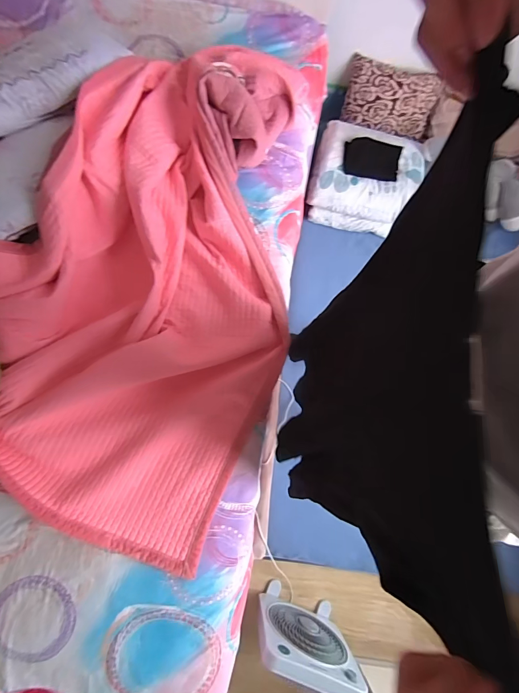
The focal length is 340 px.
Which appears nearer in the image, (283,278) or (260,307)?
(260,307)

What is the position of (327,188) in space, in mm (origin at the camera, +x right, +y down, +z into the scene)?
(286, -676, 1477)

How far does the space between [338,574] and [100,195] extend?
1677 millimetres

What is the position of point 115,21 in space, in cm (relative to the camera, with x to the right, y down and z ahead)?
(-54.9, -122.6, 127.8)

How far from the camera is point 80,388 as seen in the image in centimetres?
90.4

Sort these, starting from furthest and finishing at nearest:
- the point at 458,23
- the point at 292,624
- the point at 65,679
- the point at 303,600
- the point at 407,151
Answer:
the point at 407,151, the point at 303,600, the point at 292,624, the point at 65,679, the point at 458,23

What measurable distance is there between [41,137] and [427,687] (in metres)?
1.330

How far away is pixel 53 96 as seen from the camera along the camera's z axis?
38.99 inches

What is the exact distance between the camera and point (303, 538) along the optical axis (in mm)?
1393

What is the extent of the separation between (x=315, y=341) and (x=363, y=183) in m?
0.817

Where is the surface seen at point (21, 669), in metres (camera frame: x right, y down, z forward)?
(-0.596, 0.808, 0.837)

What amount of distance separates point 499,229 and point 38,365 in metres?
2.039

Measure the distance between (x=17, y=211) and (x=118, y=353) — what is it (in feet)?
1.478

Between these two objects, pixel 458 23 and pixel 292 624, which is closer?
pixel 458 23

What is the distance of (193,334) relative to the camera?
1018mm

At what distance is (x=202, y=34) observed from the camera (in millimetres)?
1258

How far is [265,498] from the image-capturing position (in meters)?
1.341

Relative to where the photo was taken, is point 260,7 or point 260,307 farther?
point 260,7

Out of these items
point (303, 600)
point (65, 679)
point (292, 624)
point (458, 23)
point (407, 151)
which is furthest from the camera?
point (407, 151)

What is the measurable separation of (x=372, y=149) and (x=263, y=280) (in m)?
0.922

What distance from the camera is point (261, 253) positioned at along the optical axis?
106.1 cm

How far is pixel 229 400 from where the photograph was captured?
979mm

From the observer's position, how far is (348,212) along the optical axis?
154.7 cm
